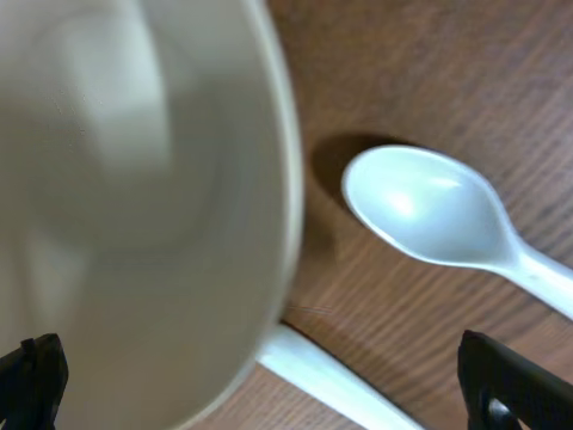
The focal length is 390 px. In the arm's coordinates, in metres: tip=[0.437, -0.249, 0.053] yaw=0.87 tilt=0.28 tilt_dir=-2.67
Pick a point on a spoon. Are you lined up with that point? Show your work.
Spoon: at (435, 215)
Going straight down, the gripper lands at: (292, 257)
Offset right in the image ≈ 0.046 m
Offset up in the image ≈ 0.024 m
Image right, in the arm's axes = (cos(yaw), sin(yaw)) = (cos(0.87), sin(0.87)) = (0.645, 0.764)
Image up, in the arm's axes = (-sin(yaw), cos(yaw)) = (-0.764, 0.645)
Move = offset right * image right + offset up * image up = 0.046 * (0.645, 0.764) + 0.024 * (-0.764, 0.645) = (0.011, 0.051) m
Target = tip + move = (0.437, -0.249) + (0.011, 0.051) = (0.448, -0.198) m
Distance to move = sqrt(0.011^2 + 0.051^2) = 0.052 m
Lined up (within 0.02 m)? 0.052 >= 0.02, so no
